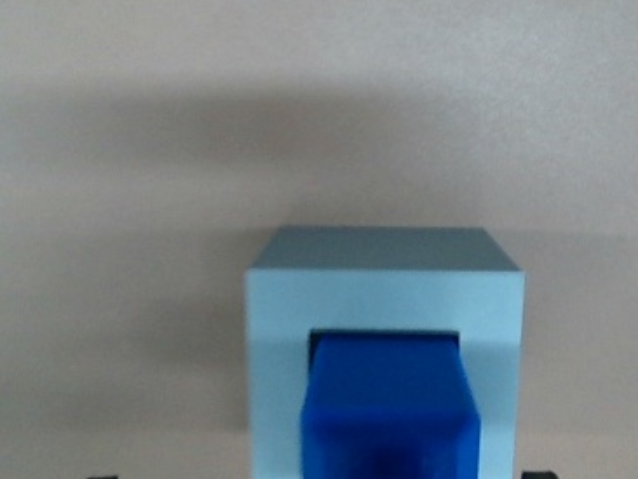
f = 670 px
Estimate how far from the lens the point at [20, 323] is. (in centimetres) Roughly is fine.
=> Roughly 32 centimeters.
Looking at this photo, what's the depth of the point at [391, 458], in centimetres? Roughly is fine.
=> Looks like 17 centimeters.
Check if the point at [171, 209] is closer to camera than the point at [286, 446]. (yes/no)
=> No
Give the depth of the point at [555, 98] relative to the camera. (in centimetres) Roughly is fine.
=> 28 centimeters, roughly.
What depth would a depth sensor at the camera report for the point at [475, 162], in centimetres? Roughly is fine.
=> 29 centimeters, roughly.
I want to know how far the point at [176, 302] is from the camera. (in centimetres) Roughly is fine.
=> I'd say 31 centimeters.
